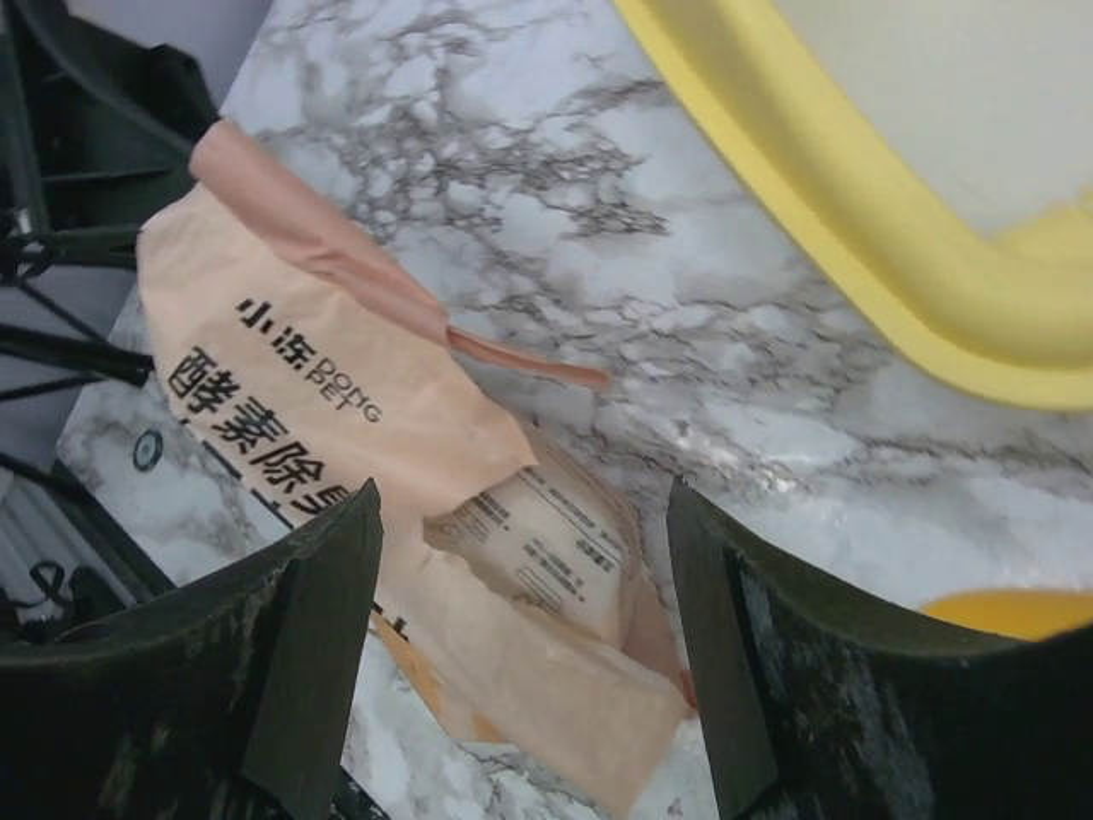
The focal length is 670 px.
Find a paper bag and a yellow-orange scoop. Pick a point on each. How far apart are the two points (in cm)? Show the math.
Paper bag: at (320, 383), depth ≈ 26.5 cm
Yellow-orange scoop: at (1015, 614), depth ≈ 25.8 cm
Offset in the image plane ≈ 28.7 cm
Depth offset = 26.5 - 25.8 = 0.7 cm
Distance = sqrt(offset in the image plane^2 + depth offset^2) = sqrt(28.7^2 + 0.7^2) = 28.7 cm
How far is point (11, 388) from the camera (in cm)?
62.8
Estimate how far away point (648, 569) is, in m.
0.340
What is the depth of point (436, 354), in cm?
25.2
